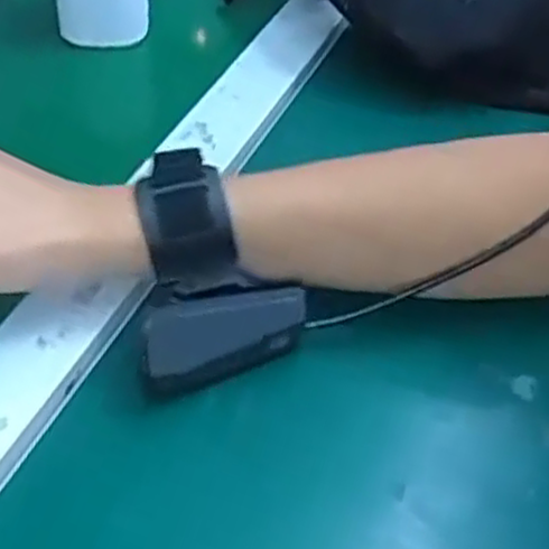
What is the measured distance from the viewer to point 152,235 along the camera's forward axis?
33.0 cm

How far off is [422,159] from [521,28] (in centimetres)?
15.2

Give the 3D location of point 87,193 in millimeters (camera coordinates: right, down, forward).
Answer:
(-76, -33, 340)

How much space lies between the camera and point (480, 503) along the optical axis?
1.093 feet

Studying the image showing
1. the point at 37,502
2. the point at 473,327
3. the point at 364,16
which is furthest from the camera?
the point at 364,16

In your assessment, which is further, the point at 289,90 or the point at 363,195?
the point at 289,90

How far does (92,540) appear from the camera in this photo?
12.53 inches

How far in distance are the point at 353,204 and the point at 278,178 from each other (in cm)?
3.3

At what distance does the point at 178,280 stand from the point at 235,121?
0.161 metres

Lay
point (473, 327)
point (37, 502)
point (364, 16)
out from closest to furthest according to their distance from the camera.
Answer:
1. point (37, 502)
2. point (473, 327)
3. point (364, 16)

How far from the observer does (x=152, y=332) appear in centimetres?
33.4

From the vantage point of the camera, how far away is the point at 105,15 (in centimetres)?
51.7

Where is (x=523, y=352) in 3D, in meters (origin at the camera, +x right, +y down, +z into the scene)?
(0.110, 0.034, 0.369)

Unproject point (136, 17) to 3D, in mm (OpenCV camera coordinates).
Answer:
(-87, -162, 523)

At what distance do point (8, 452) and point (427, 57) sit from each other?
0.304 m

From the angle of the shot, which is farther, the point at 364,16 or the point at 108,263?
the point at 364,16

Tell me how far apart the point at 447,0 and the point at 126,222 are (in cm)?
23.9

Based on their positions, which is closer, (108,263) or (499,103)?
(108,263)

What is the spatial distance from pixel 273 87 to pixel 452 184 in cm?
17.6

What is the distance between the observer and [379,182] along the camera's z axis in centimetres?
34.8

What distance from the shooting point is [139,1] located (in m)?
0.519

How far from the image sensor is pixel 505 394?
1.185 ft

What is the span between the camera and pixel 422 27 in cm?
45.3
